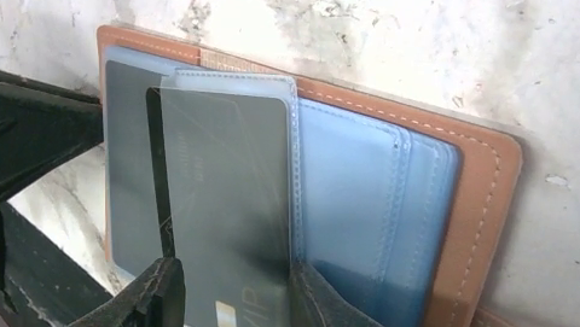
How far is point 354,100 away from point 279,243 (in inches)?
1.81

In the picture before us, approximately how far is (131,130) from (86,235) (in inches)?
4.26

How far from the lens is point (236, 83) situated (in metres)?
0.15

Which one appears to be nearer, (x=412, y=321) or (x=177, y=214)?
(x=412, y=321)

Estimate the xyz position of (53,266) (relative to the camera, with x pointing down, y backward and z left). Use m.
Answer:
(0.063, -0.308, 0.145)

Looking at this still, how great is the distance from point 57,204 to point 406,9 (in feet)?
0.76

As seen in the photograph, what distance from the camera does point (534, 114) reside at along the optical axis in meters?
0.10

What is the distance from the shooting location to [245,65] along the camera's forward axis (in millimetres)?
157

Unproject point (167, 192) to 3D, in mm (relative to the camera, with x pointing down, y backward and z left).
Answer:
(10, -176, 42)

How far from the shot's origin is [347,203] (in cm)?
13.3

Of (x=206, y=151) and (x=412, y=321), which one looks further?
(x=206, y=151)

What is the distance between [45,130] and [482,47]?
15.6 cm

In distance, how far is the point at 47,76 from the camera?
0.25 metres

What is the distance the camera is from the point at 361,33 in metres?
0.13

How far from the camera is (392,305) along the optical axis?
130 mm

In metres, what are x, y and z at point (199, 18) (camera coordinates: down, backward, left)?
(-0.045, -0.166, 0.029)

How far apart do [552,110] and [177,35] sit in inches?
4.67

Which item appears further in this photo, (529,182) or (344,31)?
(344,31)

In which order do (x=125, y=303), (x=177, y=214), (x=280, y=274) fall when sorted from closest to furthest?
(x=125, y=303) → (x=280, y=274) → (x=177, y=214)

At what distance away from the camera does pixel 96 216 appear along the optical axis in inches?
9.90

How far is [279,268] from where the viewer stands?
151 millimetres

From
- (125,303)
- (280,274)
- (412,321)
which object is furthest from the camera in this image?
(280,274)

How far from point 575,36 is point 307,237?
77 mm
